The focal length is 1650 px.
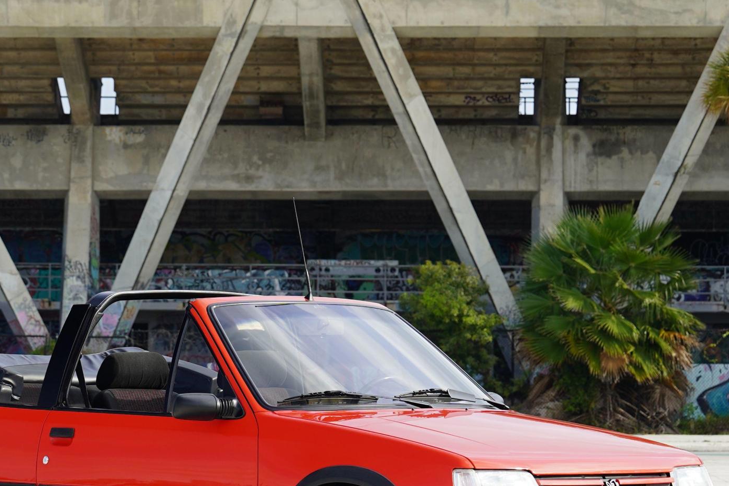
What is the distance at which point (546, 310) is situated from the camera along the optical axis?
1190 inches

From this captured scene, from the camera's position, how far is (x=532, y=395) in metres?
31.8

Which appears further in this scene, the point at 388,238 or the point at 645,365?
the point at 388,238

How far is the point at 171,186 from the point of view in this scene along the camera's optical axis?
36.1 m

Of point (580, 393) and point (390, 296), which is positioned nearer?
point (580, 393)

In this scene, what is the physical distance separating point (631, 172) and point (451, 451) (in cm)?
3615

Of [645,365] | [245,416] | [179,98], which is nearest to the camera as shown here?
[245,416]

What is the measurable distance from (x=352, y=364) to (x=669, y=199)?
28643 mm

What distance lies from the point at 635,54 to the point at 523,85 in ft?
10.1

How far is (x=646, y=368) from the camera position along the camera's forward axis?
2979 cm

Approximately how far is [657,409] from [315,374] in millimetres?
23466

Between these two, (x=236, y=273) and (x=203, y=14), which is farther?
(x=236, y=273)

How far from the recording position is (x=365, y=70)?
4147 centimetres

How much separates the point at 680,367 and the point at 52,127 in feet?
62.3

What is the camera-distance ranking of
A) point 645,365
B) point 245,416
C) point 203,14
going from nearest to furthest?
1. point 245,416
2. point 645,365
3. point 203,14

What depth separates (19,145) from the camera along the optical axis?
140ft

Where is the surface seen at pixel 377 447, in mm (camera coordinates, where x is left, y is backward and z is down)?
(-57, -7300, 903)

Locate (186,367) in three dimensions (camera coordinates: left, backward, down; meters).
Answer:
(0.88, -8.18, 0.62)

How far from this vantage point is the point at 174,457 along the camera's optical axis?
793 centimetres

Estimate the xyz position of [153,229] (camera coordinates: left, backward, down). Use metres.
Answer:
(4.63, -36.17, -0.30)

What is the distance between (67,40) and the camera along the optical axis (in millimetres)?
39638

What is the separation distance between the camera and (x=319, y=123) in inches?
1666

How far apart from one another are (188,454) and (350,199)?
3742cm
